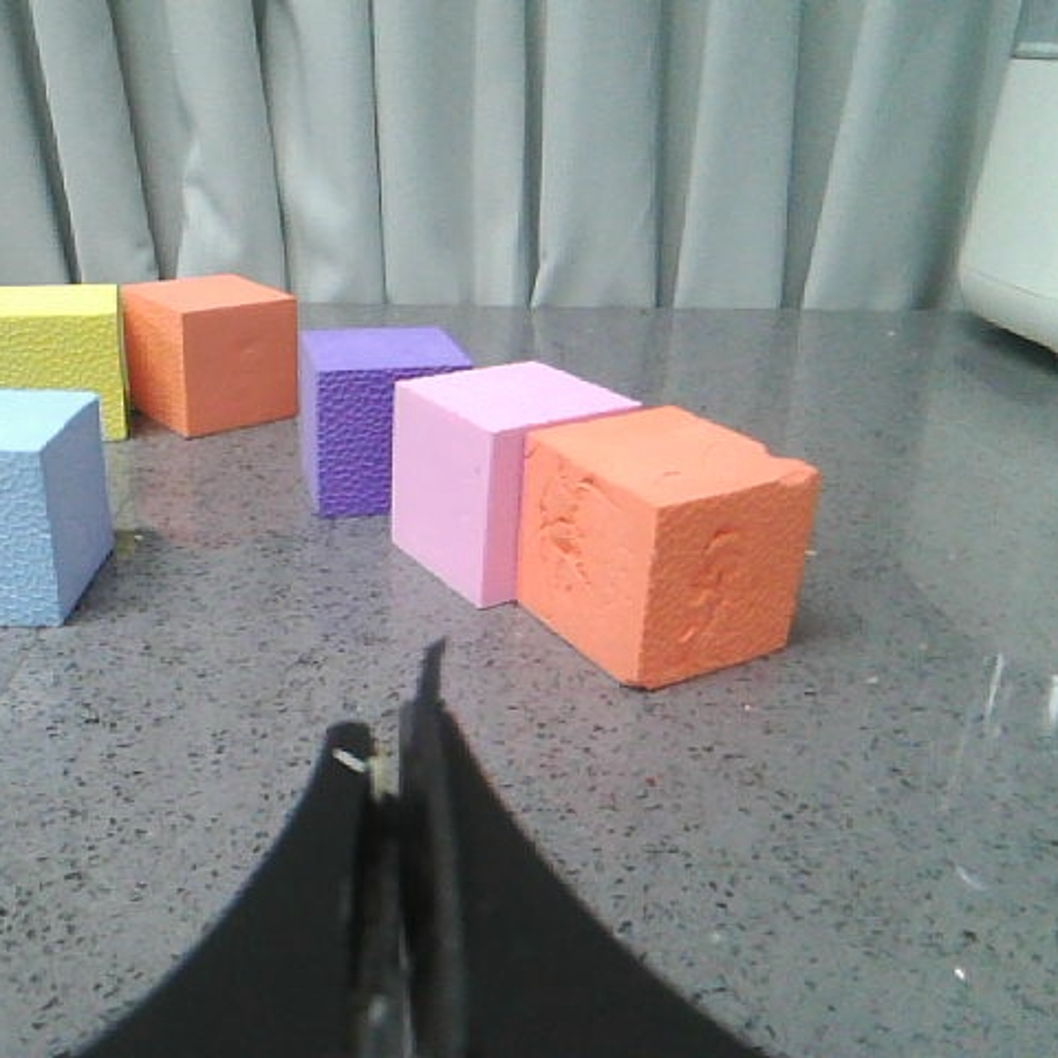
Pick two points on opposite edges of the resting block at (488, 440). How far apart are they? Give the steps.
True size ~ 8.2 cm
Opposite edges: (413, 557), (537, 364)
Size in the image = sqrt((537 - 413)**2 + (557 - 364)**2) = 229 px
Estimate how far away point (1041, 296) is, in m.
0.588
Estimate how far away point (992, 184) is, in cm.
63.3
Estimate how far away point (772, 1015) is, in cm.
20.8
